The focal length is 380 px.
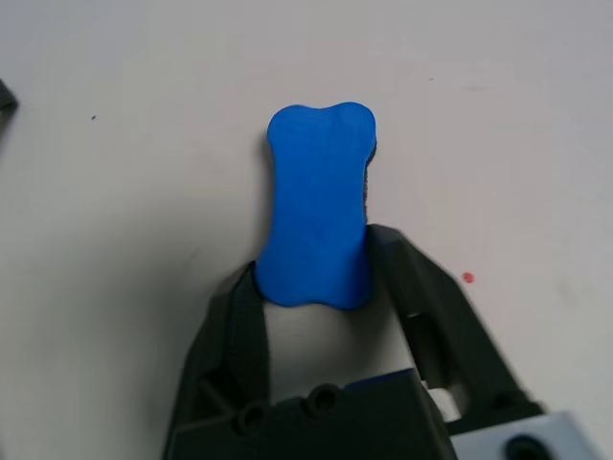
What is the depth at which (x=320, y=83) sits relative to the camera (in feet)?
0.559

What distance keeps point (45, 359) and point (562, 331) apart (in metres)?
0.203

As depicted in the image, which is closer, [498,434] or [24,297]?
[498,434]

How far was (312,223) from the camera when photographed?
0.131 m

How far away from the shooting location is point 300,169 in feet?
0.447

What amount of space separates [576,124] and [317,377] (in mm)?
153

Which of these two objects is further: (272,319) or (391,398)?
(272,319)

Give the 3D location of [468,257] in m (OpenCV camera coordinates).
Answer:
(0.067, 0.011, 0.151)

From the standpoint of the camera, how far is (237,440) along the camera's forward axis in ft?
0.214

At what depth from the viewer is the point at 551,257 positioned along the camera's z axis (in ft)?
0.490

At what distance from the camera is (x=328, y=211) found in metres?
0.132

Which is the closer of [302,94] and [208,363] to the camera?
[208,363]

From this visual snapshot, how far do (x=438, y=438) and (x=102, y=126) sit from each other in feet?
0.578

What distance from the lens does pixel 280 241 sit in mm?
131

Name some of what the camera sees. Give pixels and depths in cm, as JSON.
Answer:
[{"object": "small bright blue pinched-middle eraser", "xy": [319, 207], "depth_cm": 13.3}]

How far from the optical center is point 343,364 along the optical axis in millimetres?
144

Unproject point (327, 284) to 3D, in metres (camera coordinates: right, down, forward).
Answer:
(0.009, 0.018, 0.128)

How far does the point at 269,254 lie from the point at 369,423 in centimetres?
7.6
